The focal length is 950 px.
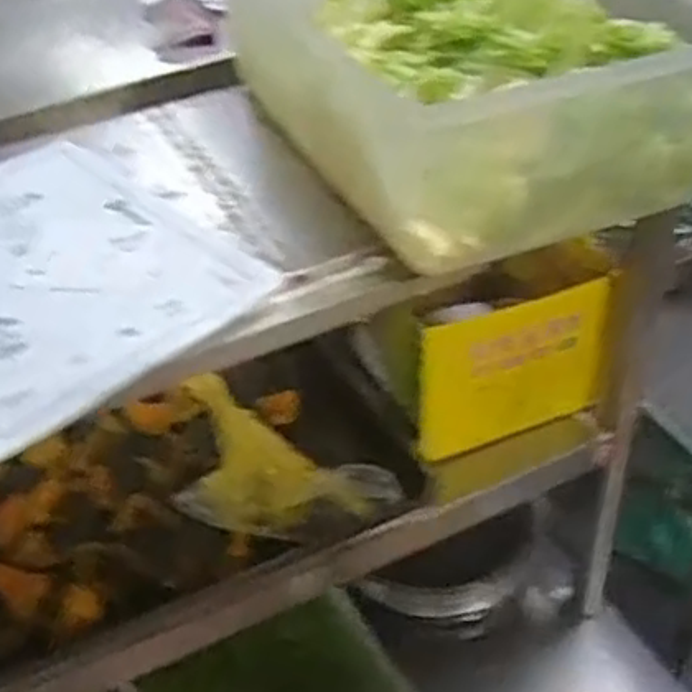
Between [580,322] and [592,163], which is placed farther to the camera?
[580,322]

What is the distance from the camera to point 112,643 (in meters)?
0.75

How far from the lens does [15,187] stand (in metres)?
0.71

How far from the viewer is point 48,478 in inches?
32.94

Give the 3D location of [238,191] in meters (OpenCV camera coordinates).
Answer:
(-0.079, -0.112, 0.693)

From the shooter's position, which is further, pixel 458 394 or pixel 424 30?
pixel 458 394

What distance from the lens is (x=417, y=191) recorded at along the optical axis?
1.894ft

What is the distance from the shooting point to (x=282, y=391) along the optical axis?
0.92m

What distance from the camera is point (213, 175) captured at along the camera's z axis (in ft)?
2.34

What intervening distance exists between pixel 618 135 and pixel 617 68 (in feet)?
0.16

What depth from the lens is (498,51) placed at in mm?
640

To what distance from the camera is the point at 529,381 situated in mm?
870

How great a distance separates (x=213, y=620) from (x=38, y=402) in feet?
1.02

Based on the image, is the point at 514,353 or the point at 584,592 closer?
the point at 514,353

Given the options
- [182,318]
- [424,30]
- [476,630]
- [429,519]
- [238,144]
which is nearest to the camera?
[182,318]

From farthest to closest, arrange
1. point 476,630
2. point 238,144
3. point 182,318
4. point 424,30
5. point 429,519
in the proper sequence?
point 476,630
point 429,519
point 238,144
point 424,30
point 182,318

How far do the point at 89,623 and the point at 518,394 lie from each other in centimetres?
41.9

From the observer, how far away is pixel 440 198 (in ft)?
1.92

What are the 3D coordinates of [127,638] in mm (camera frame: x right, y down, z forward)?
(-173, 231, 750)

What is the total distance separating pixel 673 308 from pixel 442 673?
53.4cm

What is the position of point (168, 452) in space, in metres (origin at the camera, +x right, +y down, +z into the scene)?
(-0.161, 0.096, 0.861)

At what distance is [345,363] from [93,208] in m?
0.29

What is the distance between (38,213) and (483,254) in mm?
317
